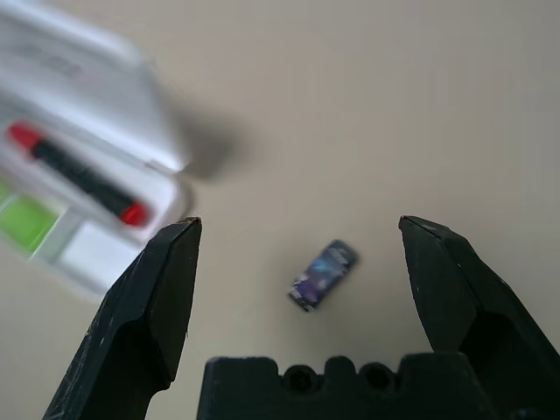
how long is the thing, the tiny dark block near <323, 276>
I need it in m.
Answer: 0.043 metres
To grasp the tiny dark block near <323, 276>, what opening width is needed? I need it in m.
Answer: 0.019 metres
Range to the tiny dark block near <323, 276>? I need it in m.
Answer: 0.187 metres
